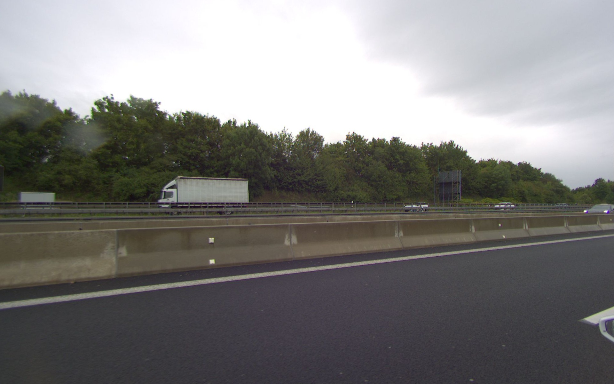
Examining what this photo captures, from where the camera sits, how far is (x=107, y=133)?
1526 inches

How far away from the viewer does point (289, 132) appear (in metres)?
53.3

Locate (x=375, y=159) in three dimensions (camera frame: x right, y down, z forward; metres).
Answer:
(12.64, -6.30, 60.14)

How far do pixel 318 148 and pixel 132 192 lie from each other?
30.2m

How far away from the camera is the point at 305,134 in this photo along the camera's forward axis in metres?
55.8

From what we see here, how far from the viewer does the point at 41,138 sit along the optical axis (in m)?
35.5

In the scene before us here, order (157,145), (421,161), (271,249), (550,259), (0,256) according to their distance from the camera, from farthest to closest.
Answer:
(421,161) → (157,145) → (550,259) → (271,249) → (0,256)

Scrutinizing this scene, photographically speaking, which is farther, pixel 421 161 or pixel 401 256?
pixel 421 161

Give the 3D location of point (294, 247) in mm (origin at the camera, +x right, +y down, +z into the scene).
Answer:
(-351, 1212, 7424)

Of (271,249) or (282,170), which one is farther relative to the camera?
(282,170)

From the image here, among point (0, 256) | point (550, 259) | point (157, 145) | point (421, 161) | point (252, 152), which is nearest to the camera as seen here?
point (0, 256)

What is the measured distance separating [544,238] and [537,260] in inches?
191

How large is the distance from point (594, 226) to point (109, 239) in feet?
67.4

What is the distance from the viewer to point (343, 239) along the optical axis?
323 inches

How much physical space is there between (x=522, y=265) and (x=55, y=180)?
42743 mm

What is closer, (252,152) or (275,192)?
(252,152)

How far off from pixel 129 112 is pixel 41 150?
34.7 feet

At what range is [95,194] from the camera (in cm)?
3666

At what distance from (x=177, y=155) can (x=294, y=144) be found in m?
18.5

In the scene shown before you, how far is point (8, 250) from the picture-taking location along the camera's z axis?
4964 mm

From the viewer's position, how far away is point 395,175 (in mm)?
60953

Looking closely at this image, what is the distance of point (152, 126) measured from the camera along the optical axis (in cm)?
4367

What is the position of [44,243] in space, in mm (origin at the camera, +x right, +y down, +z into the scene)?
(-4369, 775, 5199)
